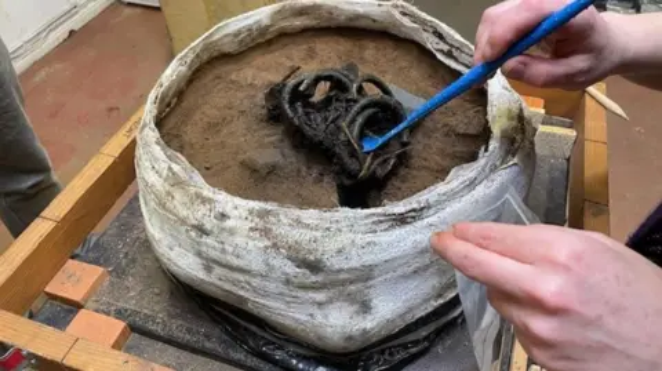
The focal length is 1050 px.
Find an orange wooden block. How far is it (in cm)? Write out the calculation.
Pixel: (99, 328)
Edge pixels: (72, 322), (127, 337)
Size in the image = sqrt((127 - 72)^2 + (337 - 322)^2) = 57 px
True size ≈ 5.5 cm
Depth = focal length * true size / size in the image = 1050 * 5.5 / 57 = 101.3 cm
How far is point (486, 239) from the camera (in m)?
0.789
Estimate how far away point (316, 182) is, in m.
0.991
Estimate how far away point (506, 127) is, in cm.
99.5
